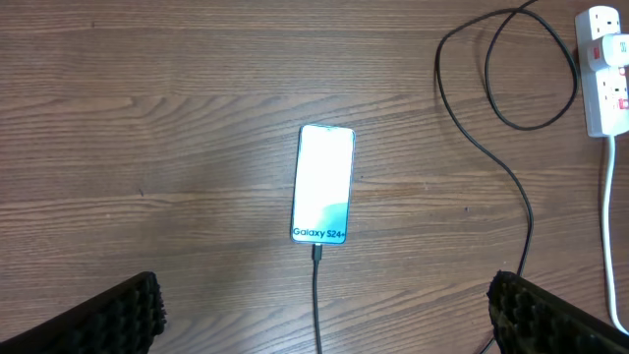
Where along the depth axis is the point at (554,130), counting from the camera, in centimetres? Tell me briefly.

Somewhere near 51.6 centimetres.

Where along the depth axis is the point at (439,206), counting from the camera, in centimetres? Tell me briefly.

Somewhere near 47.2 centimetres.

Where along the depth axis is the point at (313,125), counting from the camera, in centimetres? Tell me briefly.

Somewhere near 43.4 centimetres.

Where along the depth axis is the point at (256,303), counting from the camera, in centimetres? Tell me briefly.

Somewhere near 41.9 centimetres.

Where along the depth axis is the point at (465,150), counting from the camera, in centimetres? Tell me briefly.

Somewhere near 48.4 centimetres.

Where along the depth axis is the point at (248,190), counting from the camera, in centimetres? Tell me briefly.

Somewhere near 42.2 centimetres.

What is the distance between the camera and the point at (530,77), in centimetres? Answer in a sentence.

I'd say 51.1 centimetres.

Please give distance of the point at (248,190) from the point at (256,303). Measure in centimetres. Tell me briefly.

Roughly 14.9 centimetres.

